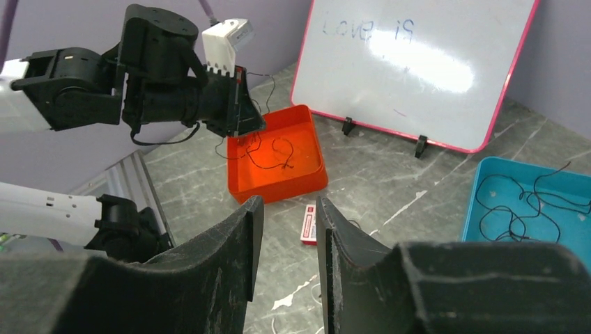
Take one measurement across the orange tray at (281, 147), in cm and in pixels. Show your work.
True size ≈ 19.4 cm
Edges: (228, 168), (318, 145)
Size in the image = √((318 - 228)² + (168 - 145)²) = 93 px
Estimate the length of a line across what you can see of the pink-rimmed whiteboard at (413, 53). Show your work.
True size ≈ 41.8 cm
Edges: (306, 25), (509, 78)
Size in the image = √((509 - 306)² + (78 - 25)²) = 210 px
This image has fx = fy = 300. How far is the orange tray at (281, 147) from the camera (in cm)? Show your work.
Distance from the camera = focal length × true size / size in the image = 300 × 19.4 / 93 = 62.6 cm
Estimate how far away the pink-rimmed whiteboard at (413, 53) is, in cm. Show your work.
Distance from the camera = focal length × true size / size in the image = 300 × 41.8 / 210 = 59.7 cm
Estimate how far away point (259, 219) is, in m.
0.136
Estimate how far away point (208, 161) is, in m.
0.694
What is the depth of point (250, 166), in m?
0.654
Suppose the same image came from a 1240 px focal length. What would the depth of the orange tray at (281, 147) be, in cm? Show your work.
Distance from the camera = focal length × true size / size in the image = 1240 × 19.4 / 93 = 258.7 cm
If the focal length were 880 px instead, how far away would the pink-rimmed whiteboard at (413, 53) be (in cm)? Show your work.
Distance from the camera = focal length × true size / size in the image = 880 × 41.8 / 210 = 175.2 cm
